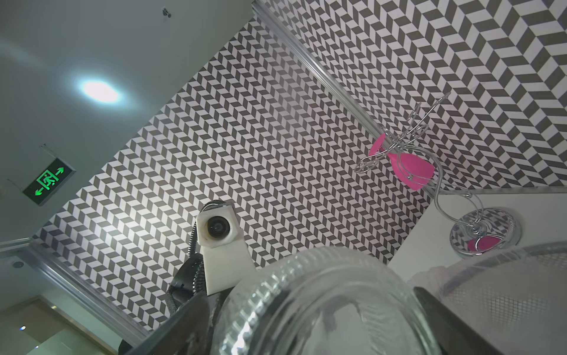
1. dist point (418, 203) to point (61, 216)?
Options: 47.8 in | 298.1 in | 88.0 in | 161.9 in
47.8 in
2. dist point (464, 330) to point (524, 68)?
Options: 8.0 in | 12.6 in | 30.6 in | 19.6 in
19.6 in
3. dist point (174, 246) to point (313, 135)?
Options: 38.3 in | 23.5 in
23.5 in
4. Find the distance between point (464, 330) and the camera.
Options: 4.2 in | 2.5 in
2.5 in
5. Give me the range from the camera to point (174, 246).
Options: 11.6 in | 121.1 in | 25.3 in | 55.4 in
25.3 in
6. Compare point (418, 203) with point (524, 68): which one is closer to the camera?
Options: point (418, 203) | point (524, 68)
point (524, 68)
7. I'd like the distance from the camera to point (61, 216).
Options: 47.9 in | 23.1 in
23.1 in
